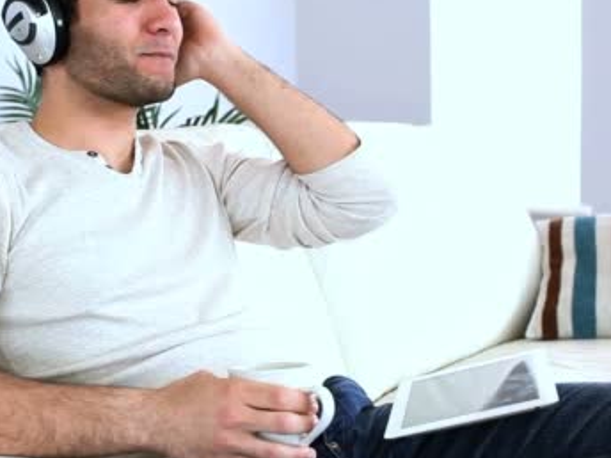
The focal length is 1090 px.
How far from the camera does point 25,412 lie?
108cm

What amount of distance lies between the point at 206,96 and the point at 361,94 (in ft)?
2.28

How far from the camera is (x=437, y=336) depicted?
2161mm

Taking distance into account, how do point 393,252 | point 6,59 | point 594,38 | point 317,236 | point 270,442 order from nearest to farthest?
point 270,442 → point 317,236 → point 393,252 → point 6,59 → point 594,38

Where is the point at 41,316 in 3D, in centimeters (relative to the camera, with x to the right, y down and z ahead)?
(-31, 10, 125)

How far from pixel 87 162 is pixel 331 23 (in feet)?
8.70

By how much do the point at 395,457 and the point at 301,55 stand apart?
2.79 metres

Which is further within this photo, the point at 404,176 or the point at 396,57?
the point at 396,57

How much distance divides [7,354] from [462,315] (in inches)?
46.6

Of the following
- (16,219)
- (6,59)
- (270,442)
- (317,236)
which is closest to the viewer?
(270,442)

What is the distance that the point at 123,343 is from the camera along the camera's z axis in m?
1.28

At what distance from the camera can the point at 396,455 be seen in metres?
1.32

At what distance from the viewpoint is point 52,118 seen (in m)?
1.41

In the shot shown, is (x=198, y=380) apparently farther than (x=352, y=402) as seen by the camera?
No

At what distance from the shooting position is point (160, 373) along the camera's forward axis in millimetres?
1292

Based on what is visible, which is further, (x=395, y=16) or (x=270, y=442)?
(x=395, y=16)

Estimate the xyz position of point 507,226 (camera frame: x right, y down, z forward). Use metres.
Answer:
(0.45, -0.01, 2.49)

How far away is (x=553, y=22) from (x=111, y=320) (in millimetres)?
2765

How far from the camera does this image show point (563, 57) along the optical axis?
12.1 ft

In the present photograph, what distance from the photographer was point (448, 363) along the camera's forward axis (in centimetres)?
220

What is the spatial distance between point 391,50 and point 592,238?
1.54m

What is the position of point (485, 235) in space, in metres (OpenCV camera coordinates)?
(0.39, 0.01, 2.40)

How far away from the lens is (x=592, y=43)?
350 cm
